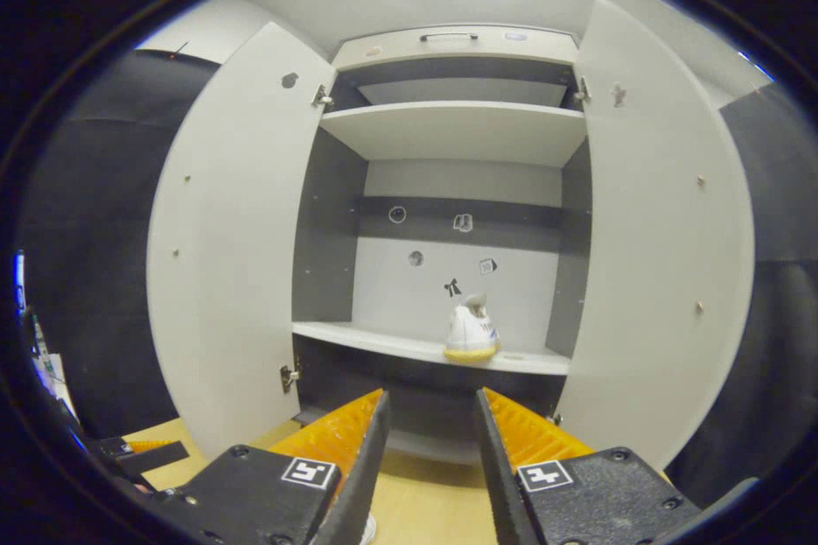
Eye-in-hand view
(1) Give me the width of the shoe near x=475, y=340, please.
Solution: 62 millimetres
